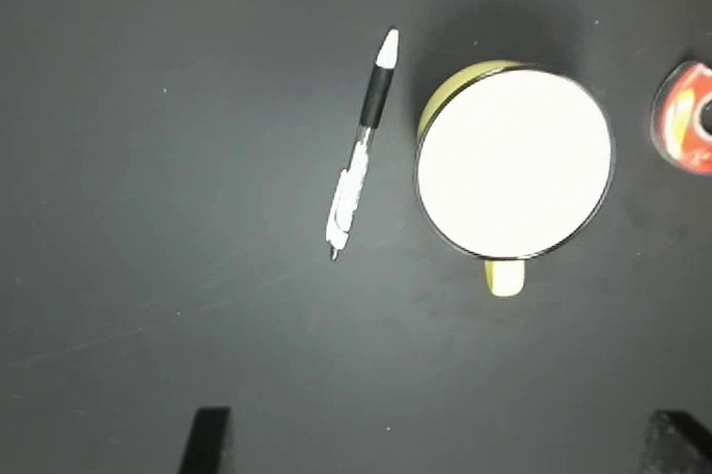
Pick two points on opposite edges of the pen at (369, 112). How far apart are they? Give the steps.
Physical span: about 13.7 cm
Edge pixels: (331, 254), (392, 28)
Apparent span = sqrt((392 - 331)^2 + (254 - 28)^2) = 234 px
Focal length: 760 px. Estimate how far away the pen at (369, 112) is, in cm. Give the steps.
Distance from the camera = focal length * physical span / apparent span = 760 * 13.7 / 234 = 44.5 cm
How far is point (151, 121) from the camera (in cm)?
46.3
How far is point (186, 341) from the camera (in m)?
0.53
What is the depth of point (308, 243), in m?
0.49
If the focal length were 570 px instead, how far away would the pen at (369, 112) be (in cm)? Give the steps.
Distance from the camera = focal length * physical span / apparent span = 570 * 13.7 / 234 = 33.4 cm
